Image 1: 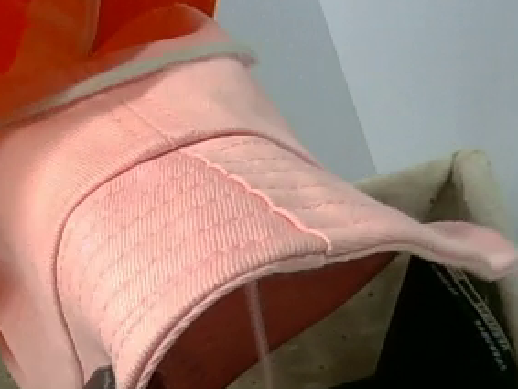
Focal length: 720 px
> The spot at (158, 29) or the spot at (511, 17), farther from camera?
the spot at (511, 17)
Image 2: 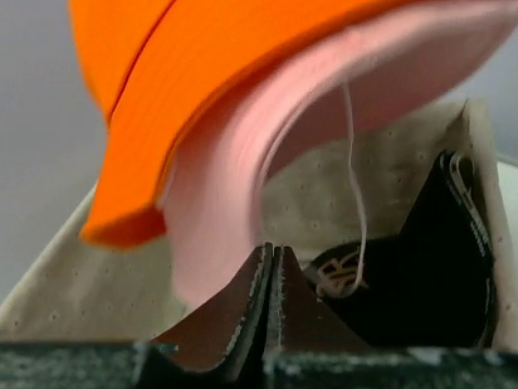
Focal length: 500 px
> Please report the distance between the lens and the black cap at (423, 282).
30.7 centimetres
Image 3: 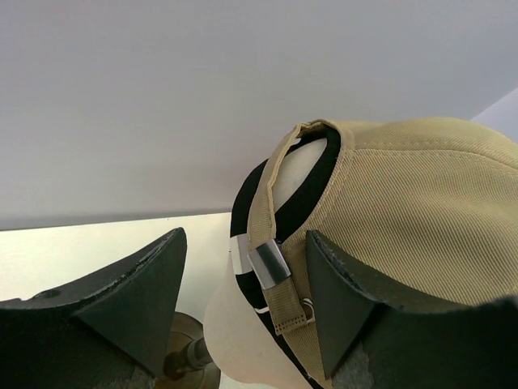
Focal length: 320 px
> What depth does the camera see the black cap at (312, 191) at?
15.0 centimetres
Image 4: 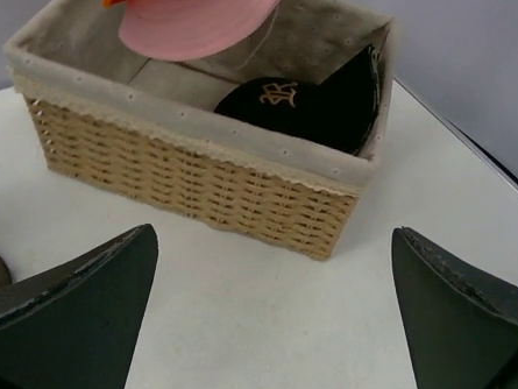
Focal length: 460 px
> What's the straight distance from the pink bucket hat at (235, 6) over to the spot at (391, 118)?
44.7 centimetres
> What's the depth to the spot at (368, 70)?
45.0 centimetres
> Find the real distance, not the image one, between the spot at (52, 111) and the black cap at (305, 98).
25.8 centimetres
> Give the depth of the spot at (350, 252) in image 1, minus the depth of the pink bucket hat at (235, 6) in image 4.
-18.2 centimetres
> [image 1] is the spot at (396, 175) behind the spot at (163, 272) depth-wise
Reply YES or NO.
YES
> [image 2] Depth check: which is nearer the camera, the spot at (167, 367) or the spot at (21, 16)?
the spot at (167, 367)
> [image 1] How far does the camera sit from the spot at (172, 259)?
13.3 centimetres
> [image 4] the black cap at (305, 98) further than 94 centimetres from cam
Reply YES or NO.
NO
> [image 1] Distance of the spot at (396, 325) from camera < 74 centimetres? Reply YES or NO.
YES
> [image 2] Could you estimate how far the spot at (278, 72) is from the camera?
15.2 centimetres
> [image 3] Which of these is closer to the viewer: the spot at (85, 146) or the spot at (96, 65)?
the spot at (96, 65)
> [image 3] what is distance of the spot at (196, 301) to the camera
53.3 centimetres
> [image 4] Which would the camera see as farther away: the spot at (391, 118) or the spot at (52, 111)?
the spot at (391, 118)
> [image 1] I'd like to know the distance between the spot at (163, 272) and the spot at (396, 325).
20.4 centimetres
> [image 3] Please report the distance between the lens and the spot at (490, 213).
12.5 centimetres
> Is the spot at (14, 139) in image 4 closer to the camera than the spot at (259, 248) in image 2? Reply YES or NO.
NO
